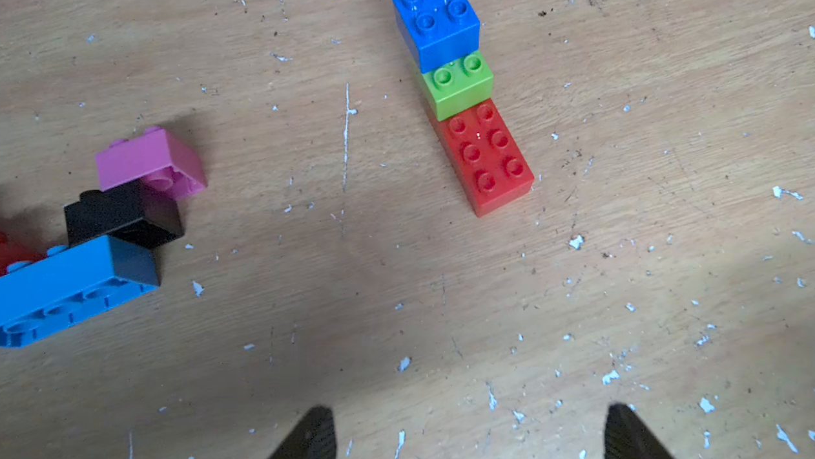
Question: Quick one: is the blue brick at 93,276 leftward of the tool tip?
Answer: yes

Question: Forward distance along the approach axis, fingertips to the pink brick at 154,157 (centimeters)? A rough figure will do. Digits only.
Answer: 12

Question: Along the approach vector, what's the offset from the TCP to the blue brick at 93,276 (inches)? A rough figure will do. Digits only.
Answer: 3

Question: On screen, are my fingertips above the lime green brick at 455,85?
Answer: no

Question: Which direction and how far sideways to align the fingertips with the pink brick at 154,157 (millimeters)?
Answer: left 139

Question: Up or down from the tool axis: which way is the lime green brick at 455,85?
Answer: up

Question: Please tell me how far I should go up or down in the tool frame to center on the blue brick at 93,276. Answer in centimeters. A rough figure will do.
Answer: down 3

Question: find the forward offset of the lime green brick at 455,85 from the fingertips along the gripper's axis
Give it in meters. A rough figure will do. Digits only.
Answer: 0.14

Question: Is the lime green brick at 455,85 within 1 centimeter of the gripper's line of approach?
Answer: no

